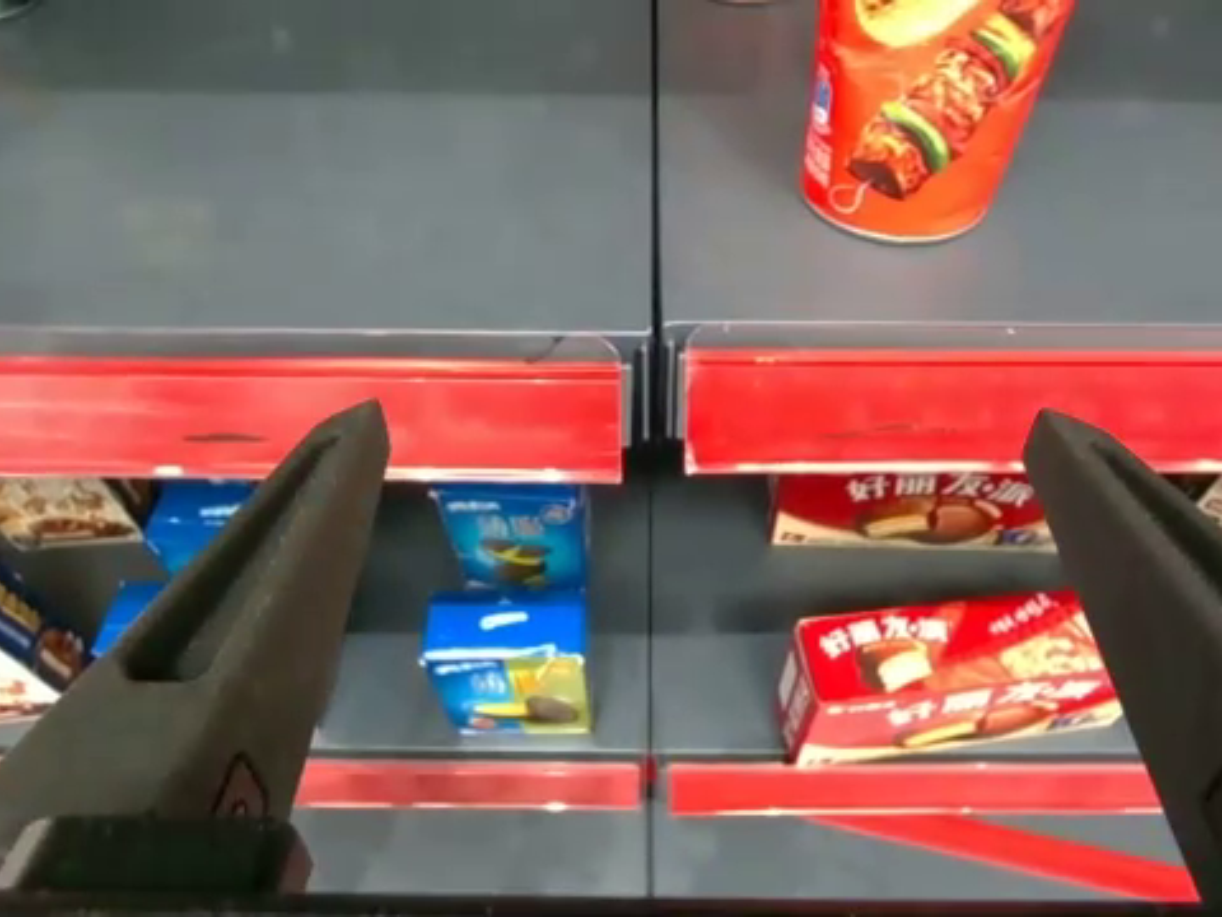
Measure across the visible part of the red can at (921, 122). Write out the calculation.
Real size ≈ 6.4 cm
Edge pixels: (808, 122), (1024, 122)
Size in pixels = 1024 − 808 = 216 px
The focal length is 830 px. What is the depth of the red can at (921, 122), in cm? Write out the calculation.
Depth = focal length × real size ÷ size in pixels = 830 × 6.4 ÷ 216 = 24.6 cm
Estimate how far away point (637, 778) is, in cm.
57.0
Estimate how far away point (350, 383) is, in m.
0.255
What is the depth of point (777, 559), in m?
0.658
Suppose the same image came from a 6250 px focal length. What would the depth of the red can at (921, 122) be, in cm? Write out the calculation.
Depth = focal length × real size ÷ size in pixels = 6250 × 6.4 ÷ 216 = 185.2 cm
